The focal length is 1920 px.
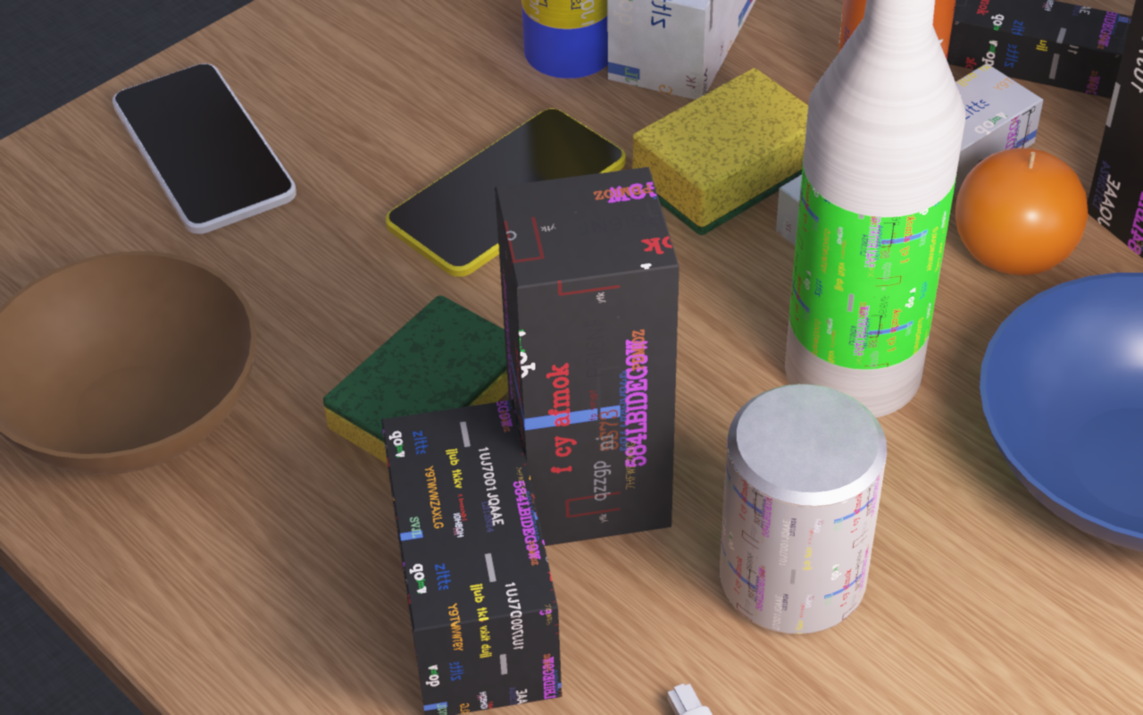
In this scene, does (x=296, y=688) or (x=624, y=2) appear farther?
(x=624, y=2)

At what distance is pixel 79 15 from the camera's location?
8.792 ft

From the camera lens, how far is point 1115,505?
997 mm

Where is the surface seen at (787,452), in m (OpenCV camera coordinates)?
(0.100, 0.044, 0.888)

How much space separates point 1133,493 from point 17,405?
0.59m

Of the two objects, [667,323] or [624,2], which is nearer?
[667,323]

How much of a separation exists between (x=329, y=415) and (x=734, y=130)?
1.001 feet

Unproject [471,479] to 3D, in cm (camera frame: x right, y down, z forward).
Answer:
(-4.8, 5.9, 92.6)

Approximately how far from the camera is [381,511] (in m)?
1.01

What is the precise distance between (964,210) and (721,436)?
0.20 metres

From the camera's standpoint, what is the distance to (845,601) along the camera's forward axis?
3.082 ft

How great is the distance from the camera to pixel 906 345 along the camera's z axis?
3.320ft

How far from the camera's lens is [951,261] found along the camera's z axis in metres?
1.13

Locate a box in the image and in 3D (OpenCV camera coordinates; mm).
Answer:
[591,349], at (9, -4, 888)

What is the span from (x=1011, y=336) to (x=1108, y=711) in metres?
0.21

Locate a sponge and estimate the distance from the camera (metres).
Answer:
(421,374), 1.042 metres

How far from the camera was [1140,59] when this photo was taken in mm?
1055

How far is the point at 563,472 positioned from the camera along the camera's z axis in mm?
950

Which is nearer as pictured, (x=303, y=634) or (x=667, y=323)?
(x=667, y=323)
